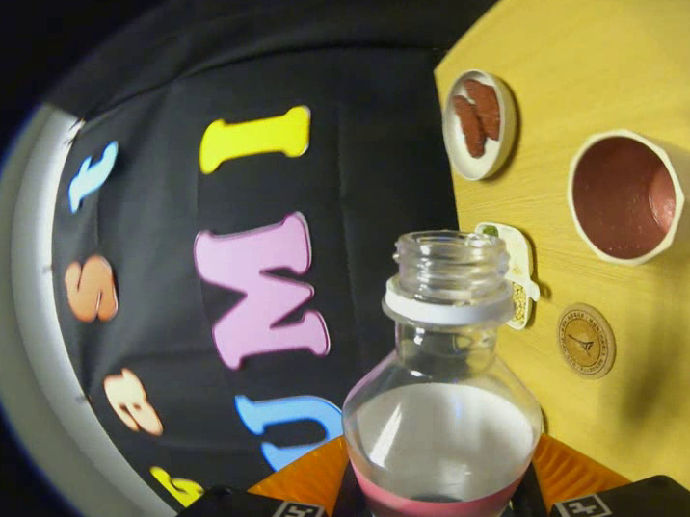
### Find the depth of the point at x=476, y=316.
a. 0.046 m b. 0.067 m
b

### Find the depth of the point at x=600, y=172.
a. 0.128 m b. 0.204 m
a

### Find the depth of the point at x=563, y=371.
a. 0.449 m b. 0.290 m
b

### Find the depth of the point at x=226, y=153.
a. 1.564 m b. 0.753 m
b

### Find the depth of the point at x=328, y=330.
a. 0.694 m b. 1.403 m
a

### Find the depth of the point at x=213, y=417.
a. 0.217 m b. 0.394 m c. 0.119 m d. 0.718 m
d

### how far away is the point at x=501, y=126 from the camera in this shot
a. 0.164 m b. 0.082 m c. 0.329 m
c

